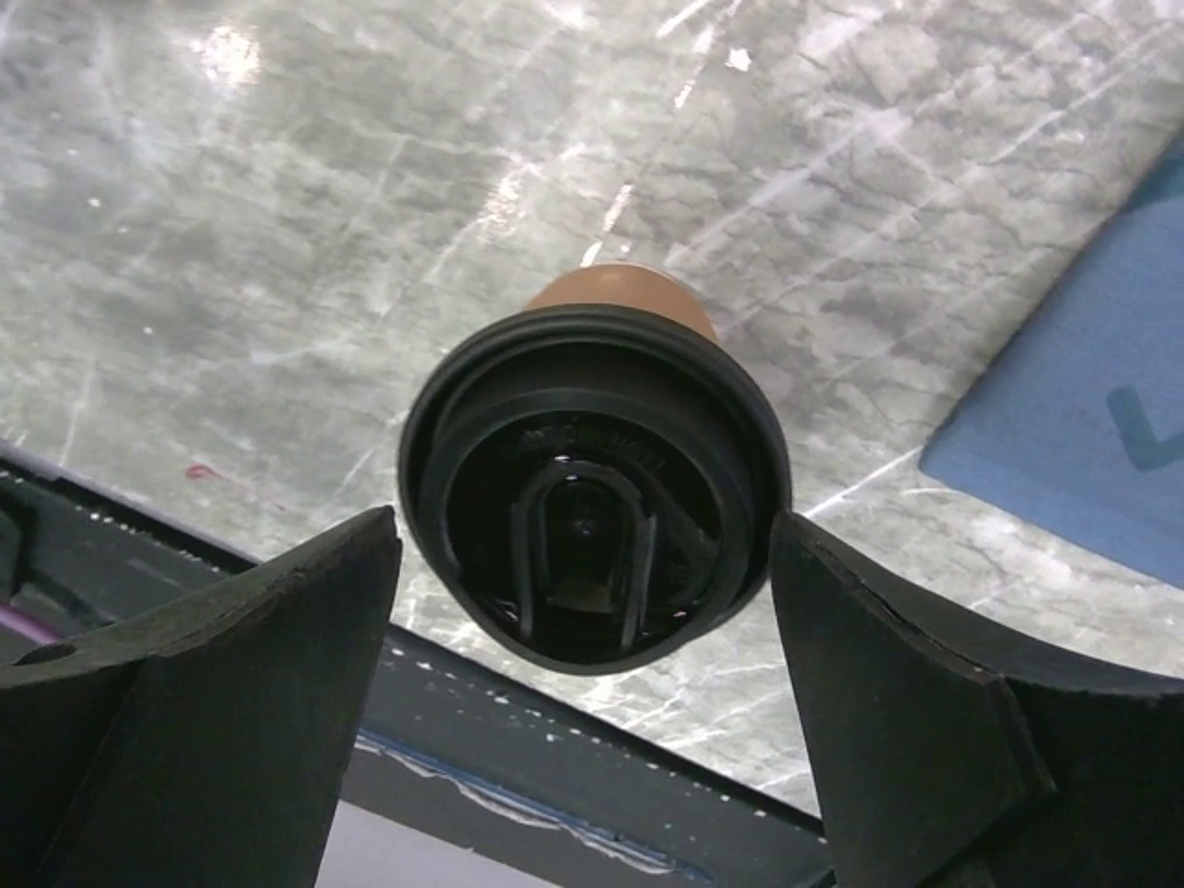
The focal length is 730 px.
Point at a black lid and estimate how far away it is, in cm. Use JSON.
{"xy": [594, 463], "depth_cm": 14.5}
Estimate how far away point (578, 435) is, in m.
0.144
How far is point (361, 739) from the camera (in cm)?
34.9
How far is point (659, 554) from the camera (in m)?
0.155
